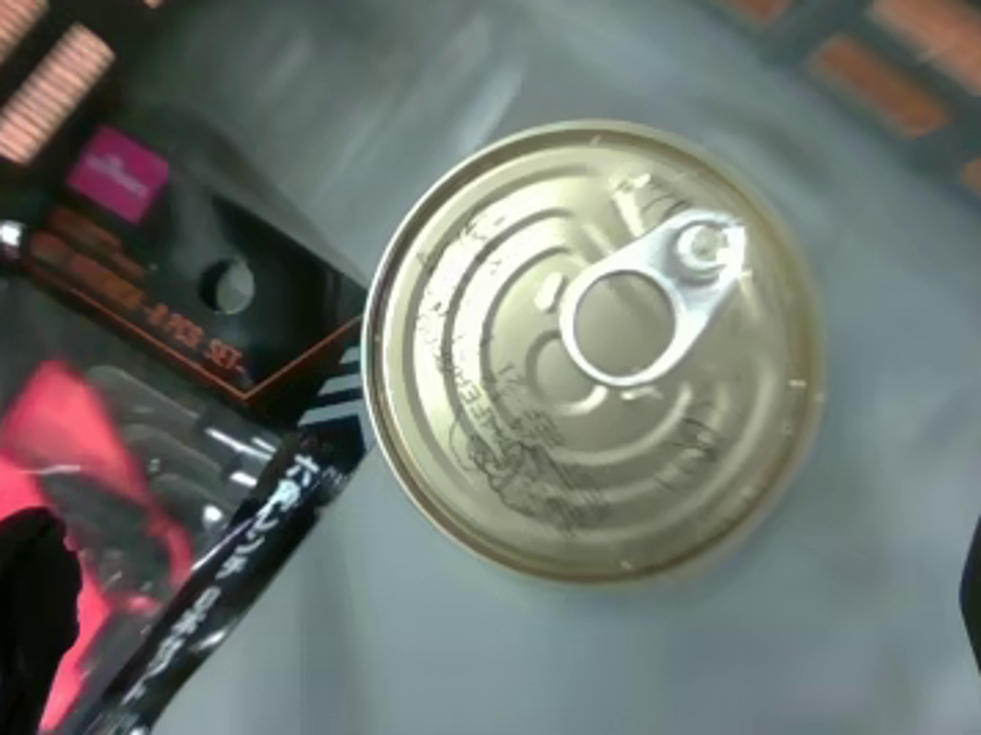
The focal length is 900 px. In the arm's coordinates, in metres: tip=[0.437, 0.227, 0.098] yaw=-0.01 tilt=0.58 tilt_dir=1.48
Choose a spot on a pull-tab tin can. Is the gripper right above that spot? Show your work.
Pull-tab tin can: at (591, 345)
Going straight down, the gripper lands at: (494, 463)
Gap right in the image: about 0.019 m
Gap up in the image: about 0.022 m
Image right, in the arm's axes = (cos(yaw), sin(yaw)) = (cos(-0.01), sin(-0.01)) = (1.000, -0.010)
Image up, in the arm's axes = (-sin(yaw), cos(yaw)) = (0.010, 1.000)
Move = gap right * image right + gap up * image up = 0.019 * (1.000, -0.010) + 0.022 * (0.010, 1.000) = (0.019, 0.022) m
Target = tip + move = (0.437, 0.227) + (0.019, 0.022) = (0.456, 0.249) m
Length of the move = sqrt(0.019^2 + 0.022^2) = 0.029 m
Lined up (within 0.02 m)? 0.029 >= 0.02, so no
